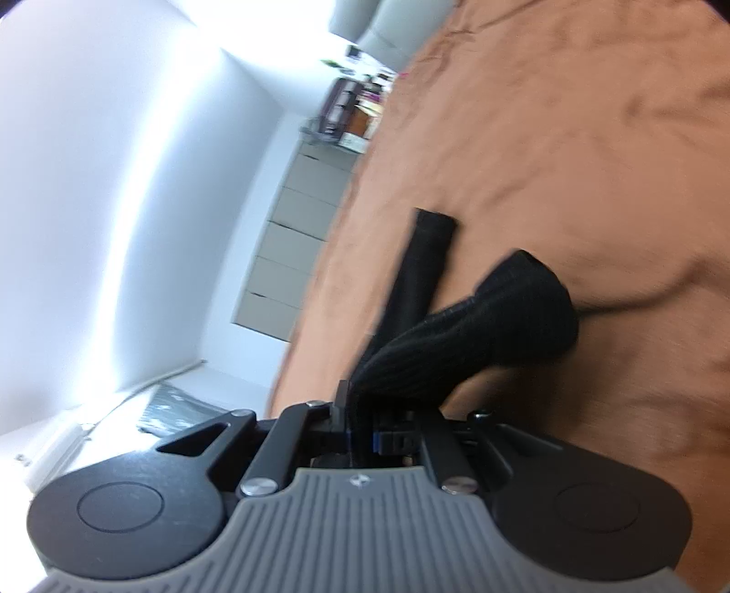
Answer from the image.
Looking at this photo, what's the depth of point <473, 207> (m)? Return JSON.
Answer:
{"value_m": 0.35}
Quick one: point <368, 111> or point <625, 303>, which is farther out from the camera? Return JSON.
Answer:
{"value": "point <368, 111>"}
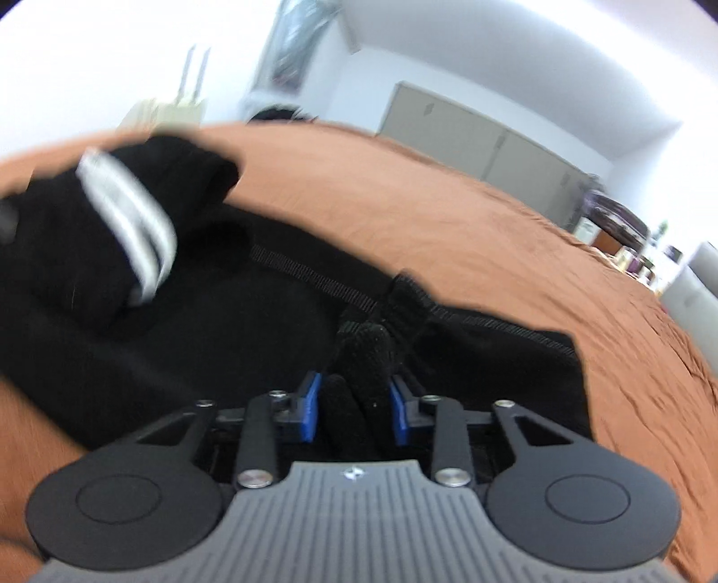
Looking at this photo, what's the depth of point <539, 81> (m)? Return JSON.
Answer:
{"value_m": 2.31}
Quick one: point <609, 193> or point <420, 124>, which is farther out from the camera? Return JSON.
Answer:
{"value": "point <420, 124>"}
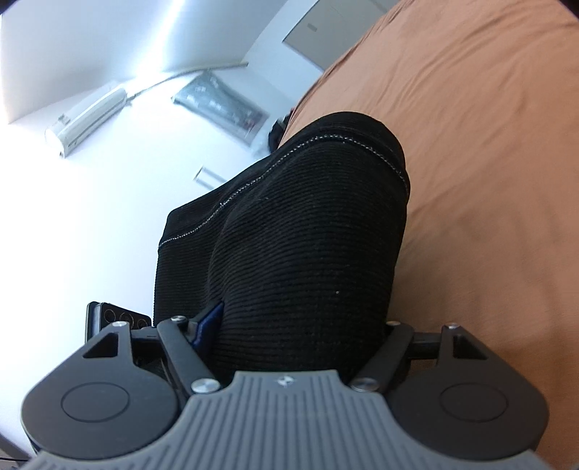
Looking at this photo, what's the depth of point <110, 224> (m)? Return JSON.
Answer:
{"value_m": 1.58}
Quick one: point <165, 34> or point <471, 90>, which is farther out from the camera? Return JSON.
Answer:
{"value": "point <165, 34>"}
